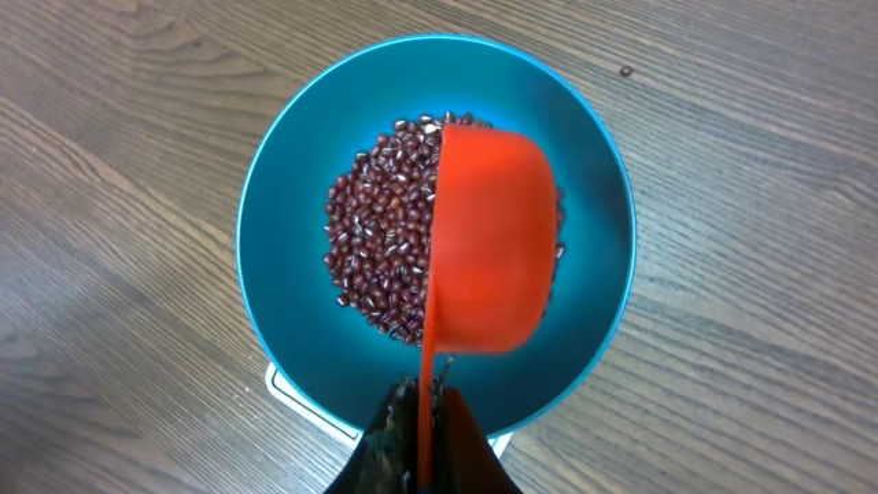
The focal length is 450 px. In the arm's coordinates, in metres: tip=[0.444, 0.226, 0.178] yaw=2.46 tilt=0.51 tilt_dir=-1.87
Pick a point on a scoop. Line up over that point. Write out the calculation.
Scoop: at (495, 213)
Where the gripper would land: (496, 314)
Error right in the picture ≈ 0.012 m
Error up in the picture ≈ 0.042 m
Picture right, in the arm's axes = (cos(yaw), sin(yaw)) = (cos(2.46), sin(2.46)) = (-0.777, 0.630)
Picture up, in the arm's axes = (-sin(yaw), cos(yaw)) = (-0.630, -0.777)
Move = error right · picture right + error up · picture up = 0.012 · (-0.777, 0.630) + 0.042 · (-0.630, -0.777) = (-0.036, -0.025) m
Target = tip + move = (0.444, 0.226) + (-0.036, -0.025) = (0.408, 0.201) m
Length of the move = √((-0.036)² + (-0.025)²) = 0.044 m
Already lined up (within 0.02 m)? 0.044 ≥ 0.02, so no
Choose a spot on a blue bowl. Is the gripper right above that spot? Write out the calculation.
Blue bowl: at (428, 73)
Where the gripper would land: (496, 314)
Error right in the picture ≈ -0.025 m
Error up in the picture ≈ 0.119 m
Picture right, in the arm's axes = (cos(yaw), sin(yaw)) = (cos(2.46), sin(2.46)) = (-0.777, 0.630)
Picture up, in the arm's axes = (-sin(yaw), cos(yaw)) = (-0.630, -0.777)
Move = error right · picture right + error up · picture up = -0.025 · (-0.777, 0.630) + 0.119 · (-0.630, -0.777) = (-0.056, -0.108) m
Target = tip + move = (0.444, 0.226) + (-0.056, -0.108) = (0.388, 0.118) m
Length of the move = √((-0.056)² + (-0.108)²) = 0.122 m
Lined up (within 0.02 m)? 0.122 ≥ 0.02, so no
